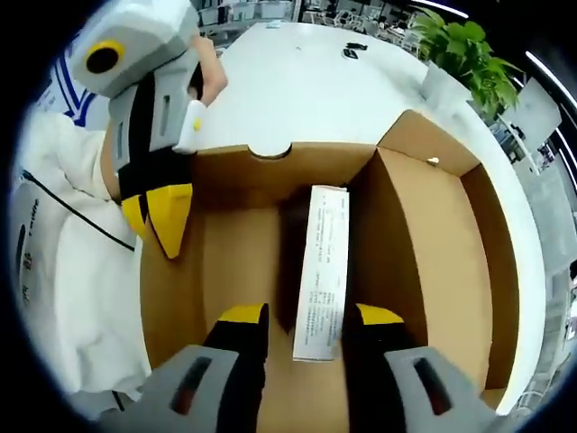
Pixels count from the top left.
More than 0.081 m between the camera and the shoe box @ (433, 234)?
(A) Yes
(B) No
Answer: (A)
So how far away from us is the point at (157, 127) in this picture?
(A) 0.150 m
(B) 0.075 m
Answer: (B)
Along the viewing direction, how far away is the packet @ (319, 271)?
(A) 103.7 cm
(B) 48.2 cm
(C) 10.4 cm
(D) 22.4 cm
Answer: (C)
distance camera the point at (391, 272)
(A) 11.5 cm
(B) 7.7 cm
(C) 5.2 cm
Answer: (A)
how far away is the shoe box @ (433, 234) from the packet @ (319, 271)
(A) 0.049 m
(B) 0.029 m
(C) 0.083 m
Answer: (C)
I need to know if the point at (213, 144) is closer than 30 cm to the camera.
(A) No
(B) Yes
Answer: (B)
